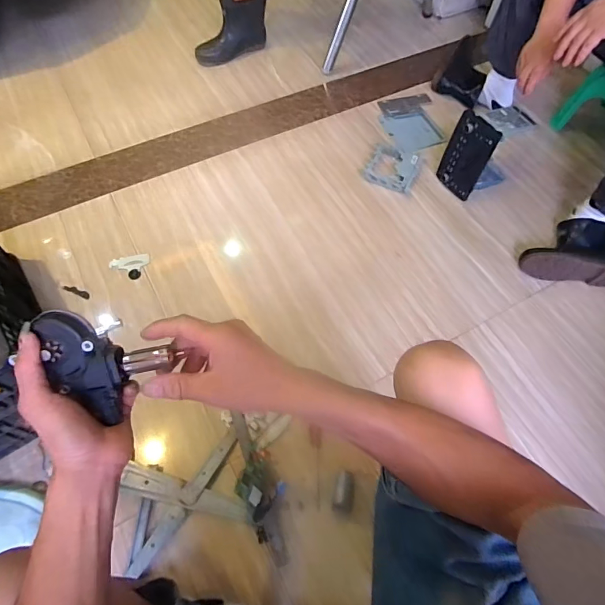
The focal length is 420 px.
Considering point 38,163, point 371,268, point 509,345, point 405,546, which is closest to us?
point 405,546

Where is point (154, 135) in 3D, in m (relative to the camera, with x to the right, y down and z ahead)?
(-0.422, -0.478, 1.202)

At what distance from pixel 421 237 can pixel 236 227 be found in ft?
1.531

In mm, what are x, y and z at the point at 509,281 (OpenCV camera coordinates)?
(488, -50, 993)

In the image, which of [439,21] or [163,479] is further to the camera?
[439,21]

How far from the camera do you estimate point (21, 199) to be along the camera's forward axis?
1.075 m

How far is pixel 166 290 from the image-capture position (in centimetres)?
97.1

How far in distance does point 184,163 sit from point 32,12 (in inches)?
36.20

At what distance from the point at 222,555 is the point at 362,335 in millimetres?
498

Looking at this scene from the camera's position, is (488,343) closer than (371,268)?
Yes

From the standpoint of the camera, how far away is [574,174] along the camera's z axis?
3.909 ft

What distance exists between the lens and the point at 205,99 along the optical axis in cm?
126.9

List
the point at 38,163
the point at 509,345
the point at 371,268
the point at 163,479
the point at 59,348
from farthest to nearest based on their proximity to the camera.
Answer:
the point at 38,163
the point at 371,268
the point at 509,345
the point at 163,479
the point at 59,348

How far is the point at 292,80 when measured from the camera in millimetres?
1306

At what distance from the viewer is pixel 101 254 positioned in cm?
101.4

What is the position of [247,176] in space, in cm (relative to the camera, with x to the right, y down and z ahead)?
(-14.9, -34.2, 114.1)

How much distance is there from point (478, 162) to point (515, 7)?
0.394 meters

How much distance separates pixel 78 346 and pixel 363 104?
117.1cm

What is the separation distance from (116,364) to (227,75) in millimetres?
1218

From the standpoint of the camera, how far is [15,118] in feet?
4.073

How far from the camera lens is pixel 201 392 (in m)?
0.358

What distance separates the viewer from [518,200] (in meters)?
1.099

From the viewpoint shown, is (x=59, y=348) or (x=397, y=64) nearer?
(x=59, y=348)
